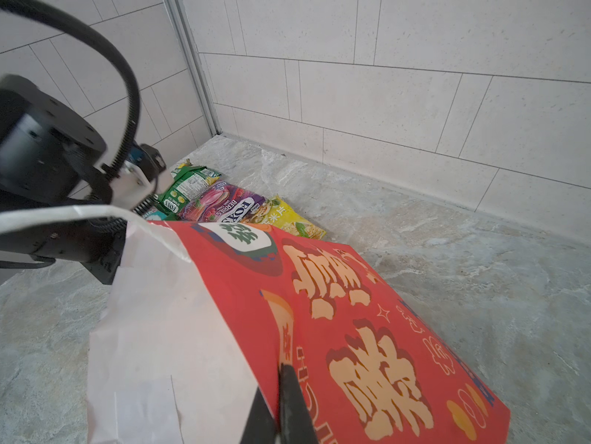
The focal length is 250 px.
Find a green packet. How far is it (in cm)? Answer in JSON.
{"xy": [193, 179], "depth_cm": 60.5}
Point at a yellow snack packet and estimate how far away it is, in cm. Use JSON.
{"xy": [274, 213], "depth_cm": 46.9}
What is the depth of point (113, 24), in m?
0.556
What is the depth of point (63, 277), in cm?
50.9
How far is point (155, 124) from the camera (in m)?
0.706
